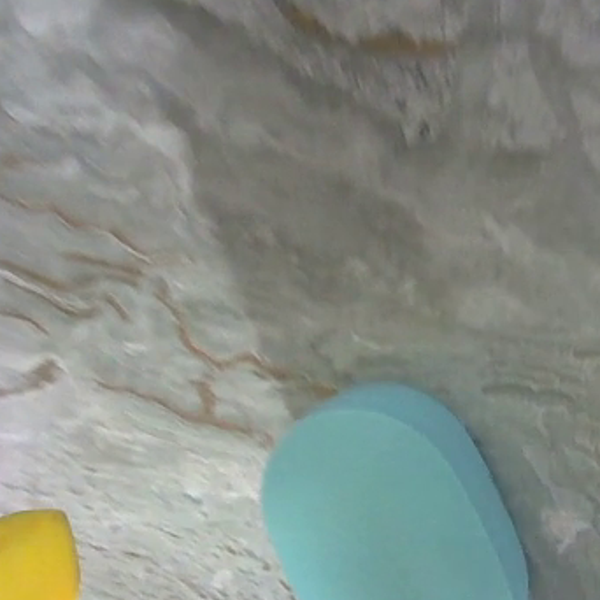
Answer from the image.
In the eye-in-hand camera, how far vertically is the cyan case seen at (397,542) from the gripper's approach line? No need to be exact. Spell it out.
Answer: down two centimetres
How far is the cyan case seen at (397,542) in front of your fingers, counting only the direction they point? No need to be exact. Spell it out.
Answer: two centimetres
